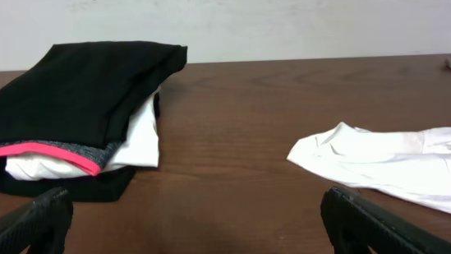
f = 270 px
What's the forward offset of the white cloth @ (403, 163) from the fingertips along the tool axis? about 7.2 inches
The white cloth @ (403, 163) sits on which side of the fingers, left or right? right
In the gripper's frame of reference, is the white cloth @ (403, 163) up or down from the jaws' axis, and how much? down: 5.0 inches
